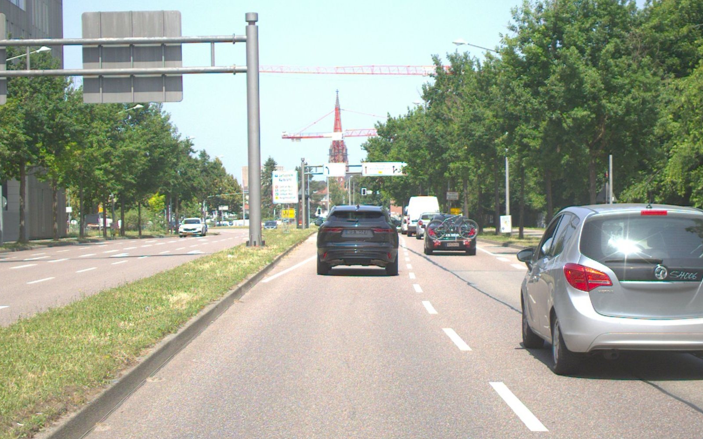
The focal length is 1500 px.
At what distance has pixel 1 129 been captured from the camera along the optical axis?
62.2 m

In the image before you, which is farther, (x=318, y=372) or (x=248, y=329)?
(x=248, y=329)

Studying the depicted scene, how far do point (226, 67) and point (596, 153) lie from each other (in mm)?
14302

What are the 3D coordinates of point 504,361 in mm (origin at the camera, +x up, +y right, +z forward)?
(-1419, 1538, 15061)

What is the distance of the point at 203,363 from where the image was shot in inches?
574

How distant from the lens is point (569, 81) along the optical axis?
5079cm

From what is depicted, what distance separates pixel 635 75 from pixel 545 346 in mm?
35074

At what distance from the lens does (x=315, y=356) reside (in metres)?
15.3

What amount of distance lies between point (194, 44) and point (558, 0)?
12.7 metres

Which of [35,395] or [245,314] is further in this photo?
[245,314]

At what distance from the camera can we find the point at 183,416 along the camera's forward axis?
1095 cm

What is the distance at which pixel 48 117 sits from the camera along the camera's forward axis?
260 ft

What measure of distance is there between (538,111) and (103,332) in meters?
47.0

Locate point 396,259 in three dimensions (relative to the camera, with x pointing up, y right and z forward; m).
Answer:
(-0.92, 1.04, 34.46)

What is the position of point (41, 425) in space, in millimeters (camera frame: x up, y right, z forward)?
(-1223, -1850, 8914)

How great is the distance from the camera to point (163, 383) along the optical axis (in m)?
12.9

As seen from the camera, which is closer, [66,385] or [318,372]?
[66,385]

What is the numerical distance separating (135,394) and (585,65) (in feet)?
126

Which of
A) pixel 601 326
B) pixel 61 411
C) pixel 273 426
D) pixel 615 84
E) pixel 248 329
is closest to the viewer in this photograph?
pixel 61 411

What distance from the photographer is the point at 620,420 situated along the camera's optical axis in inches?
426

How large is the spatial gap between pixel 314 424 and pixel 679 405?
10.0ft

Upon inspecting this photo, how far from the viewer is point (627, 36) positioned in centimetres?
5065

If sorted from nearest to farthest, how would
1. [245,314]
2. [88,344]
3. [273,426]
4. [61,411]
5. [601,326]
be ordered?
[61,411] < [273,426] < [601,326] < [88,344] < [245,314]
